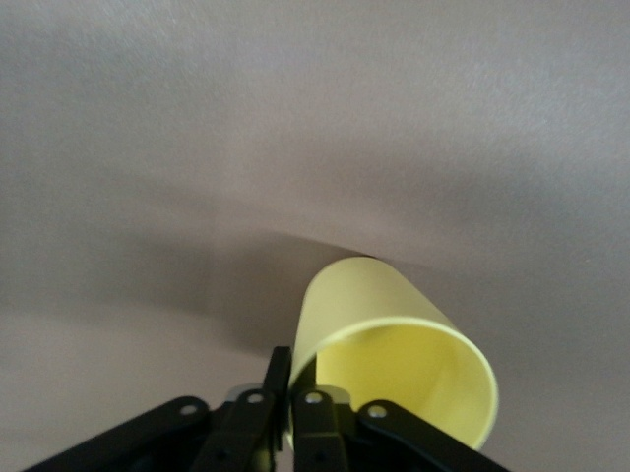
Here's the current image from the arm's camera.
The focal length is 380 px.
The surface at <459, 43> is how far from the camera? Reply in plain English. -> Around 16.4 centimetres.
Is the cup at <394, 344> less than 43 centimetres out from the lens? True or false? -> True
i need the depth for the surface at <379, 318>
Reply in plain English. -> That's 12.7 centimetres.
Compute the depth of the surface at <170, 32> in camera coordinates. Reply in plain English. -> Roughly 16.2 centimetres from the viewpoint.
The surface at <613, 65> — depth? Reply in plain English. -> Estimated at 16.9 centimetres.
